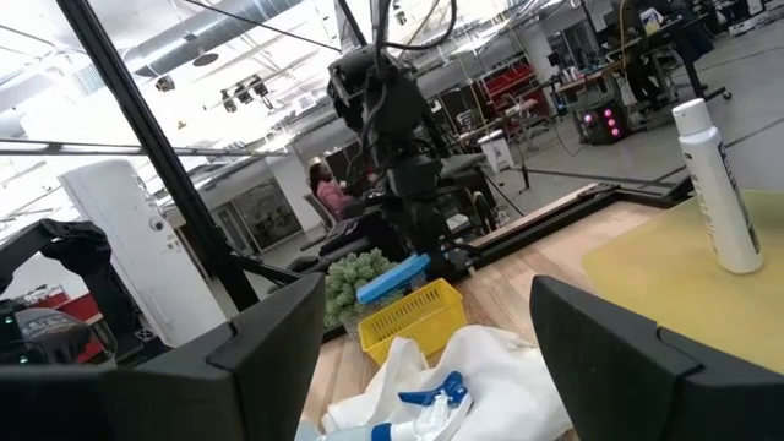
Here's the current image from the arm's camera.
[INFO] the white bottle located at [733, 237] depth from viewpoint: 39.7 centimetres.
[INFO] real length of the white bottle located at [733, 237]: 18.3 centimetres.
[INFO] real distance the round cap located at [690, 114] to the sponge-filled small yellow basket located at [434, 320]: 36.4 centimetres.
